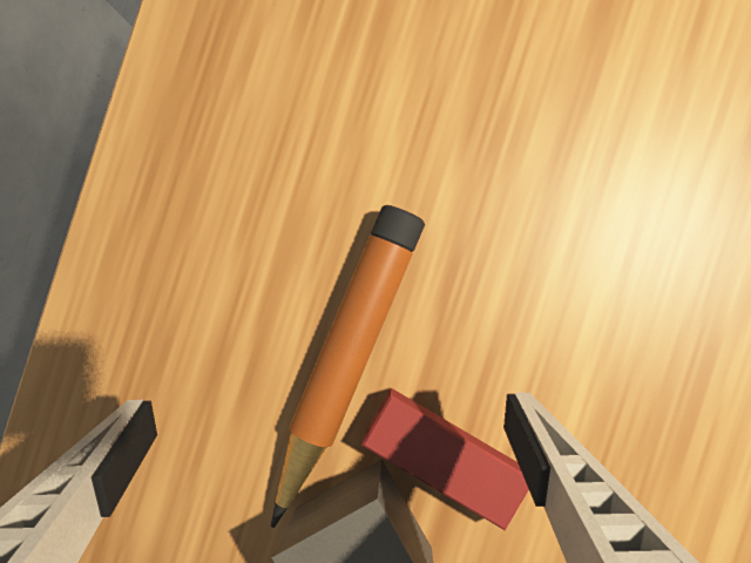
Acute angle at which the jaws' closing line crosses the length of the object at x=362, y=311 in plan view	66 deg
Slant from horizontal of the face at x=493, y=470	0 deg
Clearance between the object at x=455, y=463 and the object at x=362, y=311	0.4 inches
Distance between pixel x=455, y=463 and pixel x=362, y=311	2.4 inches
